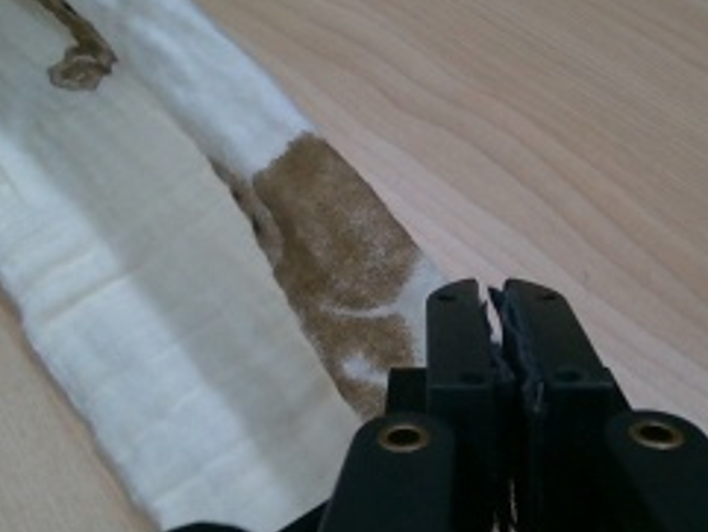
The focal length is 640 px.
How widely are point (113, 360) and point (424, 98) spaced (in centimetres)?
14.0

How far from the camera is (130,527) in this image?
157mm

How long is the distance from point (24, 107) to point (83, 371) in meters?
0.118

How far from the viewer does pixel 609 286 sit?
0.606ft

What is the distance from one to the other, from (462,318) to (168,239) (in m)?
0.139

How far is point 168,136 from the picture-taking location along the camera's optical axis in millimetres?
234

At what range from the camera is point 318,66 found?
0.257 m

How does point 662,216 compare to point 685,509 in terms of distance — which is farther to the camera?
point 662,216

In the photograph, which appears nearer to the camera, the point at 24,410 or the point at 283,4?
the point at 24,410

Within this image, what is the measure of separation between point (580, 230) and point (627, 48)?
0.103 metres

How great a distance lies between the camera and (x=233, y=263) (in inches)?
7.91

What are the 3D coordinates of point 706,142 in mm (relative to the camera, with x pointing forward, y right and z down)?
(217, 127, -45)

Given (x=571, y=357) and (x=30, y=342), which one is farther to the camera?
(x=30, y=342)

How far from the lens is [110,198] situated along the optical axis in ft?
0.725

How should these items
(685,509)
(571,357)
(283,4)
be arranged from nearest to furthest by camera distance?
(685,509) < (571,357) < (283,4)

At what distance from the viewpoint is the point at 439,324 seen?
90mm

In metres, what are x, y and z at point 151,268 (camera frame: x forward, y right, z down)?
(0.203, -0.060, 0.001)

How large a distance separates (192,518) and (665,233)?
0.160 metres

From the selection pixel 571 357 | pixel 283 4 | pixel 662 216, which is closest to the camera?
pixel 571 357

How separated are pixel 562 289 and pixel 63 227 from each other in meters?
0.157

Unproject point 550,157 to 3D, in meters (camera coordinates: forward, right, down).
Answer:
(0.218, 0.069, -0.038)

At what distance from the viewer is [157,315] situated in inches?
7.57

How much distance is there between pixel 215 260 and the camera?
0.664ft
